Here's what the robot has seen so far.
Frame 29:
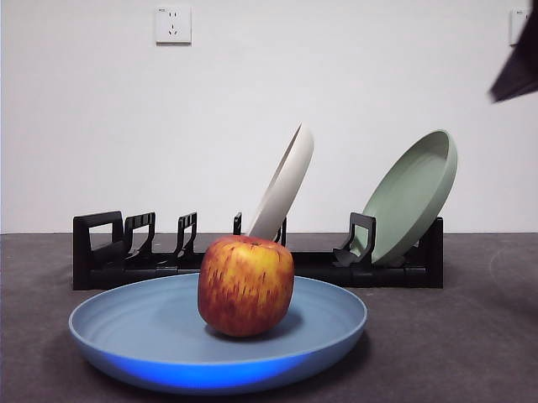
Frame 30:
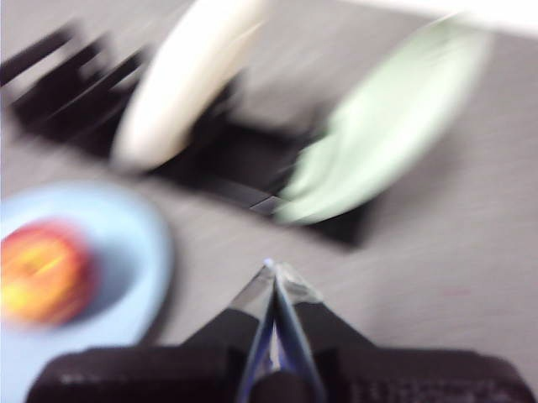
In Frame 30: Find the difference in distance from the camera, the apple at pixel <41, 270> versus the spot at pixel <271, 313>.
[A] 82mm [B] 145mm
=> B
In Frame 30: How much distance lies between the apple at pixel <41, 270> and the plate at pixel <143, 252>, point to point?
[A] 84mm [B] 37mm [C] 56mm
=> A
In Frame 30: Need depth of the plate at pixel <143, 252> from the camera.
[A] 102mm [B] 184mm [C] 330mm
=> C
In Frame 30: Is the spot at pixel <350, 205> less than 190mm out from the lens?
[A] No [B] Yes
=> A
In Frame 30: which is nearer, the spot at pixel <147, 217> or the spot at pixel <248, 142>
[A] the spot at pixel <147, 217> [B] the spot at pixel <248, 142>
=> A
